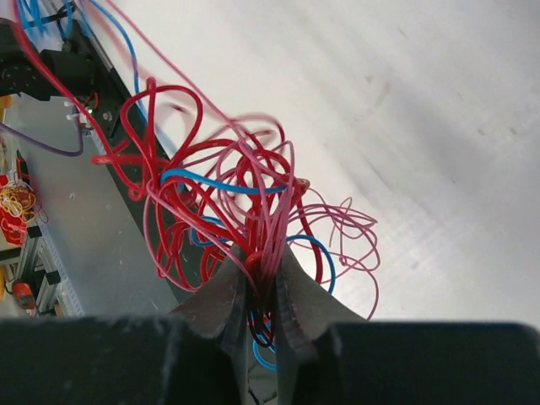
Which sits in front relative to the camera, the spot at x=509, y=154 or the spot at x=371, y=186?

The spot at x=509, y=154 is in front.

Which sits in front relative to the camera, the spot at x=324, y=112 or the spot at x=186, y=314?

The spot at x=186, y=314 is in front.

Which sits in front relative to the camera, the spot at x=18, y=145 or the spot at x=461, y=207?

The spot at x=461, y=207 is in front.

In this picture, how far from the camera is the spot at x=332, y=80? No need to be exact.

It's 11 inches away.

